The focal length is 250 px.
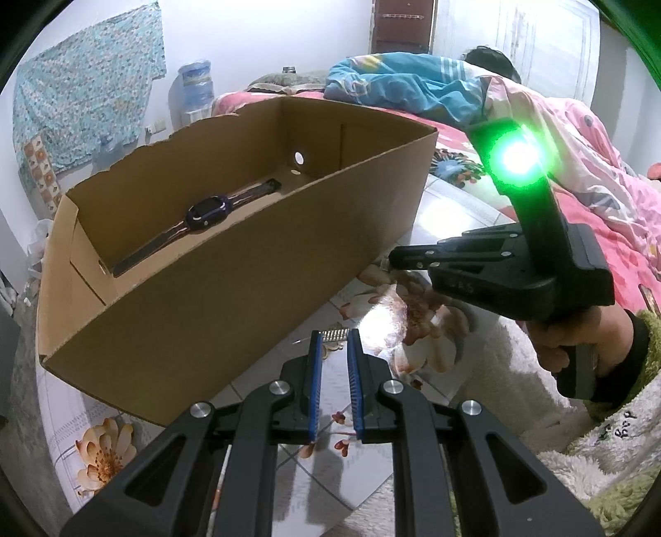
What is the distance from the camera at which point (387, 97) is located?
1.841ft

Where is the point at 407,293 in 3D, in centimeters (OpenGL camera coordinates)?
(6.5, -1.3, -21.1)

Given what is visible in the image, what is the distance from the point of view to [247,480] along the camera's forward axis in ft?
0.134

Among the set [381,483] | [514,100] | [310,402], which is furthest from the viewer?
[514,100]

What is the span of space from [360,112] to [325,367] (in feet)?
0.803

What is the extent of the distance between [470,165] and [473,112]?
1.065ft

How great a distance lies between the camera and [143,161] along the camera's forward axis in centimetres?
19.4

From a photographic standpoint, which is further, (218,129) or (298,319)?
(218,129)

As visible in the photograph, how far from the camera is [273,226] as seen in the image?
4.02 inches

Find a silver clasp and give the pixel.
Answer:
(334,333)

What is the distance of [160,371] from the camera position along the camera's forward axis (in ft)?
0.305

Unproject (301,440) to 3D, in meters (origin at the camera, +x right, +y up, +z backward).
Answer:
(-0.009, -0.048, -0.064)

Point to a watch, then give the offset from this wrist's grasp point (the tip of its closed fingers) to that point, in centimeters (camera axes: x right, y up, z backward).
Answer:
[207,212], offset (-13.9, 10.9, -12.3)

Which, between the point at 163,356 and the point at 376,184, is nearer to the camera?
the point at 163,356

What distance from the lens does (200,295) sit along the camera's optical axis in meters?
0.091

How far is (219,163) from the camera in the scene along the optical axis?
274 mm

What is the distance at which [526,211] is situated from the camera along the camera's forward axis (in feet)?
0.303

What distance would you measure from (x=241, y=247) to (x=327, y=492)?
145 millimetres

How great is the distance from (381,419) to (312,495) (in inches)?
4.04
